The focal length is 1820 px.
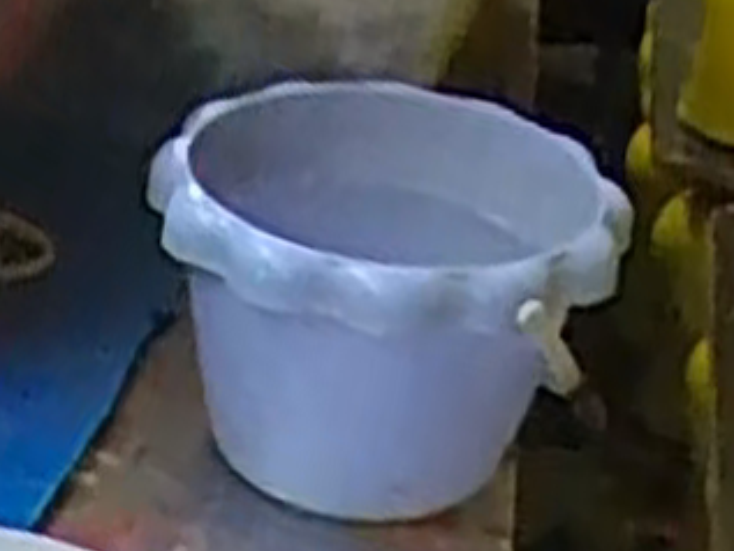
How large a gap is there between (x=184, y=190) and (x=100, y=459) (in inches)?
4.86

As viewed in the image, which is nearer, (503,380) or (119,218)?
(503,380)

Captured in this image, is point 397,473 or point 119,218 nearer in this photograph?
point 397,473

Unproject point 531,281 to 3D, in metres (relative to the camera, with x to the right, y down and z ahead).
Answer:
(0.050, 0.002, 0.575)

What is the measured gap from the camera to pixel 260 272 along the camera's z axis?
568 millimetres

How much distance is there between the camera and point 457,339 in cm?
57.8

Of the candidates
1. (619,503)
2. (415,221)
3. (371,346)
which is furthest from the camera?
(619,503)

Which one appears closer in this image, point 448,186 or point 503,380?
point 503,380

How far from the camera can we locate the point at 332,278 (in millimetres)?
557

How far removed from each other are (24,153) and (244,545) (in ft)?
0.683

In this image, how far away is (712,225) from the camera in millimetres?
1136

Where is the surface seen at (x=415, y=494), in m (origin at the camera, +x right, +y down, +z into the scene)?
(0.017, 0.077, 0.645)

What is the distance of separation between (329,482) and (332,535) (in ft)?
0.062

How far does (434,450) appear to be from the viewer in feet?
2.063

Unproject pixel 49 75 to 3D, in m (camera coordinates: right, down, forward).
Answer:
(-0.123, -0.078, 0.704)

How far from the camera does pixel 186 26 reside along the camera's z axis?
2.798ft

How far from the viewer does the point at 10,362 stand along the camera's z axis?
68.4cm

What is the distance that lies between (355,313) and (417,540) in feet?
0.375

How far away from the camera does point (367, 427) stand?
61.0 cm

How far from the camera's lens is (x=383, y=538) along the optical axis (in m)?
0.637

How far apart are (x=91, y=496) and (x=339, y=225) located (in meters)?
0.155

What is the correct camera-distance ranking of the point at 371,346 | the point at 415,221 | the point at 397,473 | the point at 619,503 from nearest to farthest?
the point at 371,346 → the point at 397,473 → the point at 415,221 → the point at 619,503

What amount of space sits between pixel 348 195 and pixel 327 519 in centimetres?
13.2
